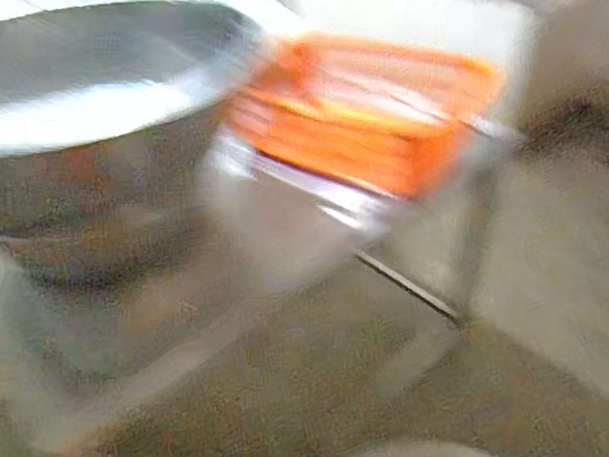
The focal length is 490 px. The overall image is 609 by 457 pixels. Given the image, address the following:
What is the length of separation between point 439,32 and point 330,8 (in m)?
0.576

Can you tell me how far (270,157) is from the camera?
3.378 ft

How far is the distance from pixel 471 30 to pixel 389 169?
4.992ft

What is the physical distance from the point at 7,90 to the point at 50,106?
73mm

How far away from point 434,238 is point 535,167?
132.3 cm

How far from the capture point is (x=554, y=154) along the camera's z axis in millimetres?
2450

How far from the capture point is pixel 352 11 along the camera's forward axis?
2415mm

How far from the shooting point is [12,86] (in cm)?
86.6

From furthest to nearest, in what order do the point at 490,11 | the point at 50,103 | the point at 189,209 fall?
the point at 490,11 → the point at 189,209 → the point at 50,103

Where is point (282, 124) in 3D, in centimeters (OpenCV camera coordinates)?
(-4.5, -21.2, 100.2)

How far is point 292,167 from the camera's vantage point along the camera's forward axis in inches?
40.13

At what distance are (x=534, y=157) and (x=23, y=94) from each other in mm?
2428

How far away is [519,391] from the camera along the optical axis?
141.6 centimetres

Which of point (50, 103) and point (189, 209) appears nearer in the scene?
point (50, 103)

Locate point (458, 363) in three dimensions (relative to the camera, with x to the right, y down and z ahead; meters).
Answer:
(0.458, 0.400, 1.455)

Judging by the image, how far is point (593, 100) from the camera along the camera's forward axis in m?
2.197

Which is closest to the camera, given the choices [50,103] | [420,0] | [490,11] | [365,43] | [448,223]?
[50,103]

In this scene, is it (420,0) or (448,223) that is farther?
(420,0)

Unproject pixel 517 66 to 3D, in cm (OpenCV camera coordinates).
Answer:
(87.8, -66.6, 202.4)

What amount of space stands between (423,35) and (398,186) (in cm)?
165.4

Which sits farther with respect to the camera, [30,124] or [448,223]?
[448,223]

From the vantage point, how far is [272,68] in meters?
1.159

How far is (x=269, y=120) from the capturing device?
3.313 feet
